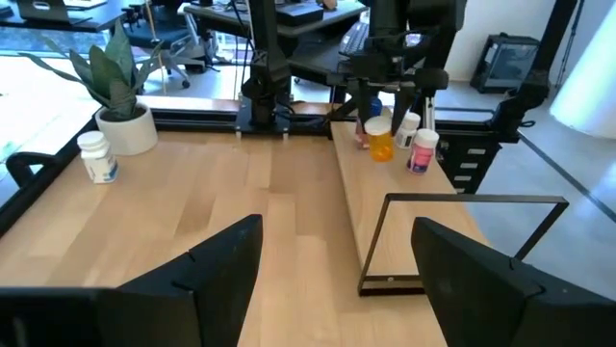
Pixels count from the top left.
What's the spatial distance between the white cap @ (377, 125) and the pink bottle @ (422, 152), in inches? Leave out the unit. 4.1
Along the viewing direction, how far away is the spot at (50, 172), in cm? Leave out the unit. 57.1
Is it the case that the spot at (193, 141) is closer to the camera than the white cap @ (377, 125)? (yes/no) No
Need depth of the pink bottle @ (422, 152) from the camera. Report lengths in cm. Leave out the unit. 56.4
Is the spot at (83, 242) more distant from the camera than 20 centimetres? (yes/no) Yes
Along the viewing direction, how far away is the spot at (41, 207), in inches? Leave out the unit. 20.4
